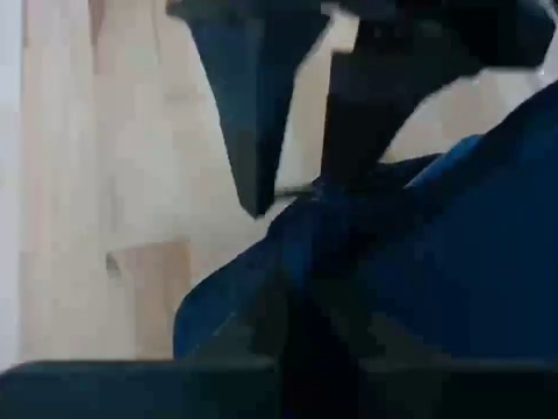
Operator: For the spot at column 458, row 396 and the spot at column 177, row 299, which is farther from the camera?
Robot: spot at column 177, row 299
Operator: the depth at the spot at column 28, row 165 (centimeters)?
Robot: 22.9
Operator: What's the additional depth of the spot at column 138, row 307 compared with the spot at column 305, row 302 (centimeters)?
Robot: 12.3
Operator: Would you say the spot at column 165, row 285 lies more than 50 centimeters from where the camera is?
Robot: nope
